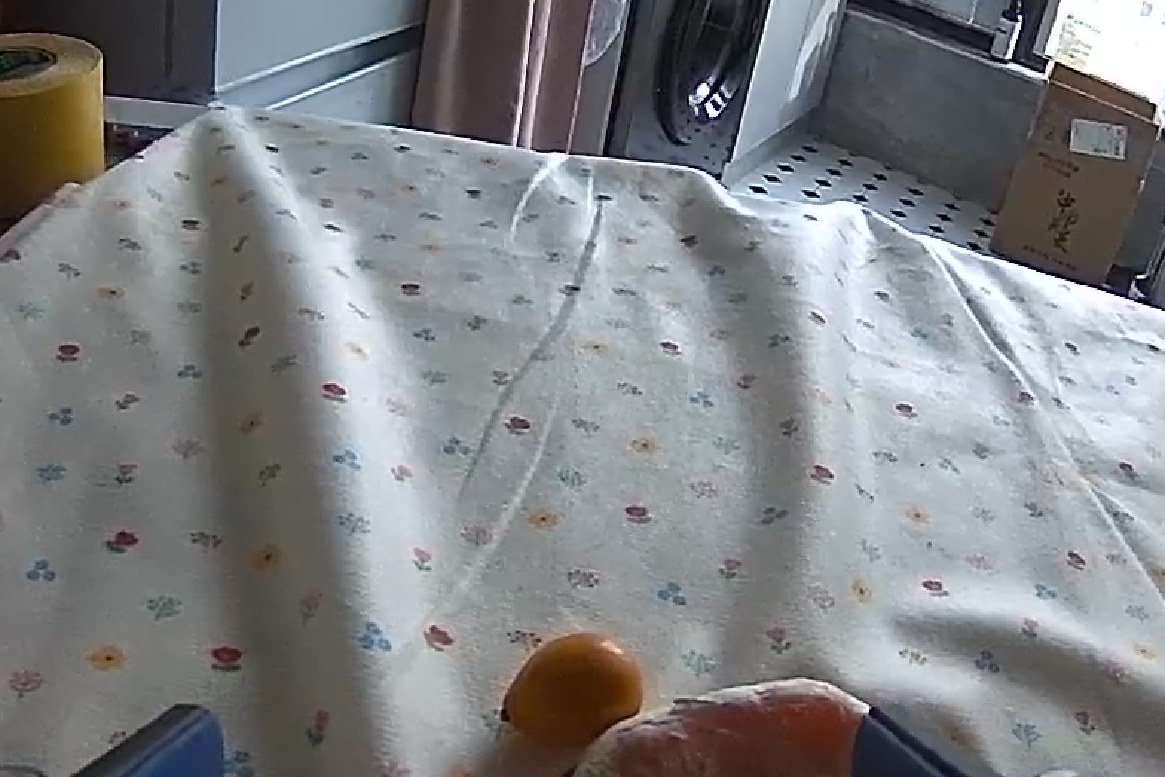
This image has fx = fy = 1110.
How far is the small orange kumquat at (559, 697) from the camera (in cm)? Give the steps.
Physical span ≈ 2.9 cm
Endpoints: (512, 730), (626, 652)
Apparent span = sqrt((626 - 512)^2 + (730 - 652)^2) = 138 px
Distance = focal length * physical span / apparent span = 1110 * 2.9 / 138 = 23.3 cm
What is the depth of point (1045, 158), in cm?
222.7
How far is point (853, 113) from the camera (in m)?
2.68
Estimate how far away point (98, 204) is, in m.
0.36
